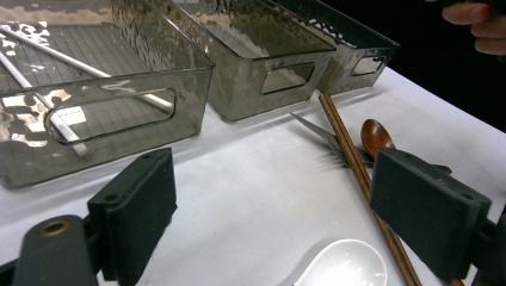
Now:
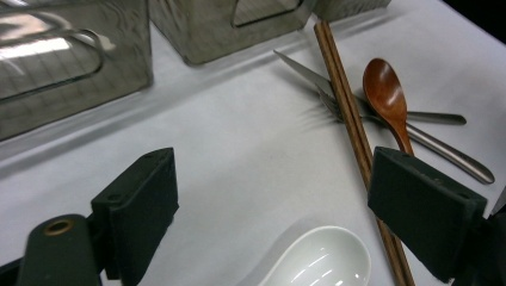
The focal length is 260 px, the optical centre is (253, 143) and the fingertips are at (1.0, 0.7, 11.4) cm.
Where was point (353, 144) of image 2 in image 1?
[359, 181]
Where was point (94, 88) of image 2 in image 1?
[162, 132]
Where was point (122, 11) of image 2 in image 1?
[191, 79]
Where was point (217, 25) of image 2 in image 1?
[250, 93]
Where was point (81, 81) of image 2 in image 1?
[154, 126]
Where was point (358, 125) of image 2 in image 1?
[361, 168]
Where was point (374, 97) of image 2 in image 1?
[371, 148]
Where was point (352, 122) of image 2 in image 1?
[356, 165]
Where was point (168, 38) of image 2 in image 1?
[210, 102]
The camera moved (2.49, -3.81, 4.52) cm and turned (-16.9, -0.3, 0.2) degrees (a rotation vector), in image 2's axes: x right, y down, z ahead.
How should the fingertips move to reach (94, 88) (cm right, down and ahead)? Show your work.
Same point in image 1: (162, 132)
Lens distortion: small
Without the rotation = (162, 132) rotated by (16.9, 0.3, -0.2) degrees = (158, 52)
Disparity in x = 158 - 94 = 64 px
Pixels from centre = 158 - 253 = -95 px
Depth = (focal length × move right - pixels from centre × move ahead) / disparity = (260 × 2.49 - (-95) × 4.52) / 64 = (647.4 - (-429.4)) / 64 = 1076.8 / 64 = 16.8 cm
Right of the camera = (x - centre x) × depth / focal length = (94 - 253) × 16.8 / 260 = -10.3 cm
Down from the camera = (y - centre y) × depth / focal length = (88 - 143) × 16.8 / 260 = -3.6 cm
From the fingertips = (right, down, depth) - fingertips = (-10.3, -3.6, 16.8) - (1.0, 0.7, 11.4) = (-11.3, -4.3, 5.4) cm
Would closing now pinch that exact spot? no
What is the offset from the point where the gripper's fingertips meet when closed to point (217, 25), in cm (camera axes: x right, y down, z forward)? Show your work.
Same point in image 1: (250, 93)
Lens distortion: small
Without the rotation = (250, 93) rotated by (16.9, 0.3, -0.2) degrees = (251, 6)
Disparity in x = 251 - 217 = 34 px
Pixels from centre = 251 - 253 = -2 px
Depth = (focal length × move right - pixels from centre × move ahead) / disparity = (260 × 2.49 - (-2) × 4.52) / 34 = (647.4 - (-9.04)) / 34 = 656.44 / 34 = 19.3 cm
Right of the camera = (x - centre x) × depth / focal length = (217 - 253) × 19.3 / 260 = -2.7 cm
Down from the camera = (y - centre y) × depth / focal length = (25 - 143) × 19.3 / 260 = -8.8 cm
From the fingertips = (right, down, depth) - fingertips = (-2.7, -8.8, 19.3) - (1.0, 0.7, 11.4) = (-3.7, -9.5, 7.9) cm
Would closing now pinch that exact spot? no
